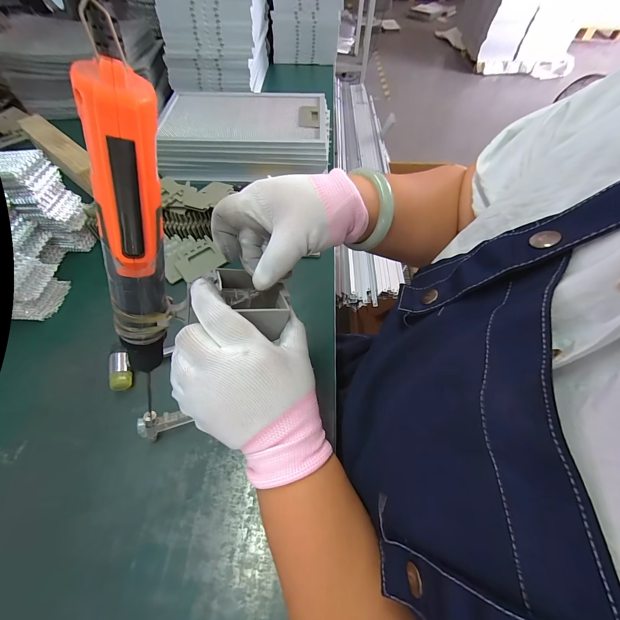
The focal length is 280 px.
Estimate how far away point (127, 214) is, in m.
0.172
